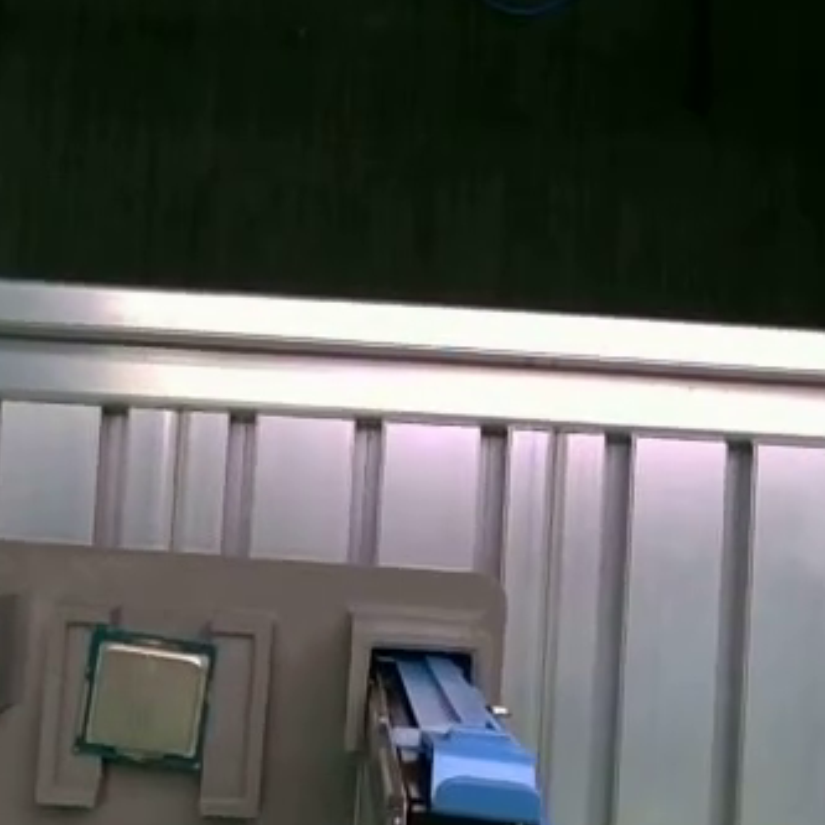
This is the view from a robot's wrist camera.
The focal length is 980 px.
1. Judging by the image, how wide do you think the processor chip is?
roughly 0.035 m
